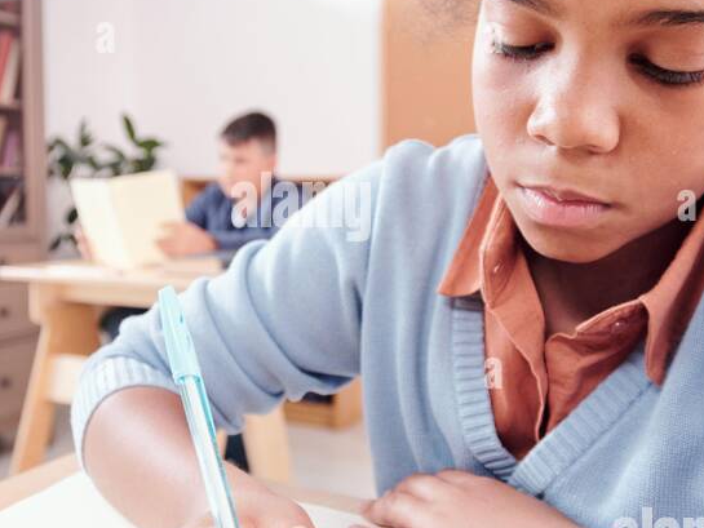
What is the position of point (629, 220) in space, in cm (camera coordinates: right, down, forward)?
(19, -3, 63)

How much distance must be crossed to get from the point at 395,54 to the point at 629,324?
10.7 ft

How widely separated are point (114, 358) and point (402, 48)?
10.4ft

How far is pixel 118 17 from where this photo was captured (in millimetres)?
4268

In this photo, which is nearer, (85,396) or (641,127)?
(641,127)

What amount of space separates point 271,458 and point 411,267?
1.67m

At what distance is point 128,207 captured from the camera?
2.37 meters

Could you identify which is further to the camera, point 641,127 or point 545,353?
point 545,353

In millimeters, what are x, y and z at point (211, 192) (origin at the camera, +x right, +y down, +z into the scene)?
(-560, -279, 3454)

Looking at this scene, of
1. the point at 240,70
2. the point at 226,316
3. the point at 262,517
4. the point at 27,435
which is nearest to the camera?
the point at 262,517

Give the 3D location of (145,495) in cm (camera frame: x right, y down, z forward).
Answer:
(-15, 16, 62)

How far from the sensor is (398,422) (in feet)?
2.65

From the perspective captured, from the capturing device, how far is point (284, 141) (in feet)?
13.4

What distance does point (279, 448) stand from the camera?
2.36 metres

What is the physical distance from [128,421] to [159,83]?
12.8 ft

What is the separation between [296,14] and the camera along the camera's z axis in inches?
160

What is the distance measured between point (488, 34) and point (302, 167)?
3427mm

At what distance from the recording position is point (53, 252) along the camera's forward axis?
3.69 m

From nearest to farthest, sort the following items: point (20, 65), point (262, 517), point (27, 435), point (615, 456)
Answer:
point (262, 517)
point (615, 456)
point (27, 435)
point (20, 65)

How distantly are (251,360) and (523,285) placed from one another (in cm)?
25

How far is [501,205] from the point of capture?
29.0 inches

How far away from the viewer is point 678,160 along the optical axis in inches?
23.8

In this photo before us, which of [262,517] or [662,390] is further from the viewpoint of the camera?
[662,390]
